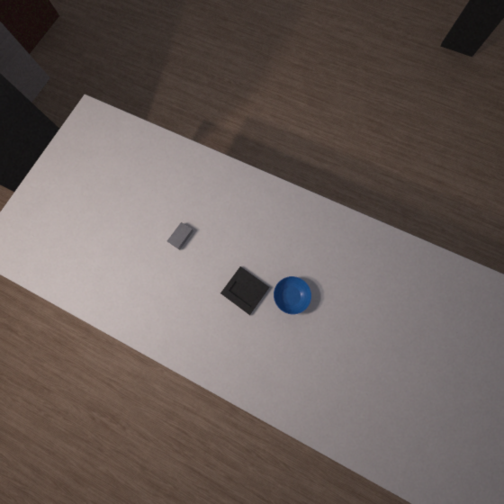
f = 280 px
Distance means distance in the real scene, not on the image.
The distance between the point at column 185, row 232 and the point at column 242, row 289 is 231 millimeters.
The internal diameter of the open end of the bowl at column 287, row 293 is 98 millimeters.
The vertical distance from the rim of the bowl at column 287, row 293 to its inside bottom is 28 millimeters.
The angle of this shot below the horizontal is 77°.
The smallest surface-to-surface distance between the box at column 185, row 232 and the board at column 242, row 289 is 173 millimeters.
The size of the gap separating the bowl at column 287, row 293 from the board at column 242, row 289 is 20 millimeters.
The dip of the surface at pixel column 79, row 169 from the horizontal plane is 0°.
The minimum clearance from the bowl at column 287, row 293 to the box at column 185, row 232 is 289 millimeters.
